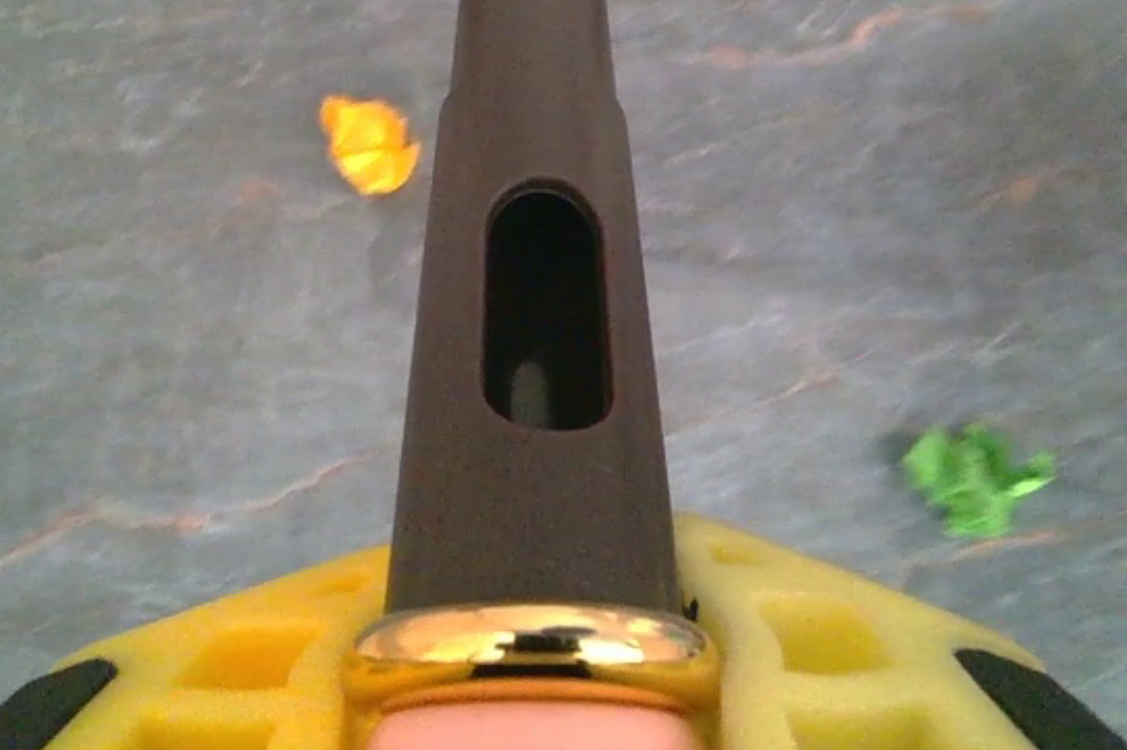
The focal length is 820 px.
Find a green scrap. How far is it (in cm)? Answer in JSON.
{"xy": [970, 476], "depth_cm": 35.2}
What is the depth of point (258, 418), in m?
0.358
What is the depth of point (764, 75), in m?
0.414
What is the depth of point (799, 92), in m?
0.414
